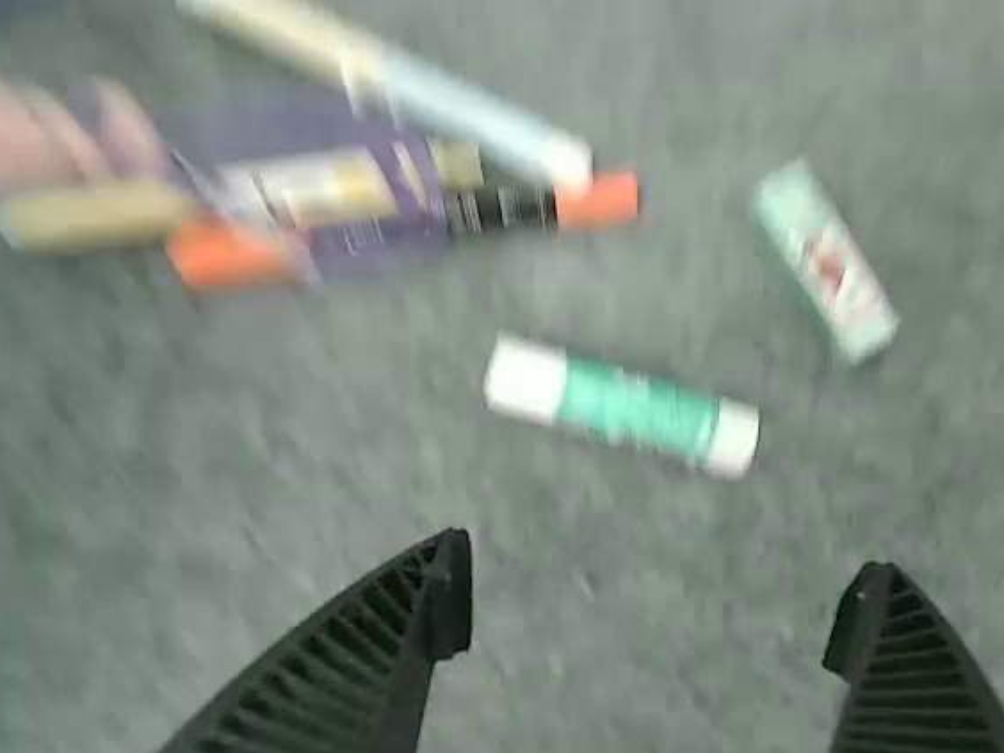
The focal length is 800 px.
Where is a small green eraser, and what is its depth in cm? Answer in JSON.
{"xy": [826, 262], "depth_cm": 23.9}
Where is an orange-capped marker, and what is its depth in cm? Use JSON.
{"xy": [506, 210], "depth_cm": 24.6}
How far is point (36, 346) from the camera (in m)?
0.243
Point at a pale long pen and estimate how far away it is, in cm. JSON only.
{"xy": [401, 80], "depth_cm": 24.2}
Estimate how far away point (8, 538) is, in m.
0.243
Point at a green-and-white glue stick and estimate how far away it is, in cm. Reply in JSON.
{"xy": [622, 406], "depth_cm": 23.5}
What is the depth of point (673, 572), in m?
0.251
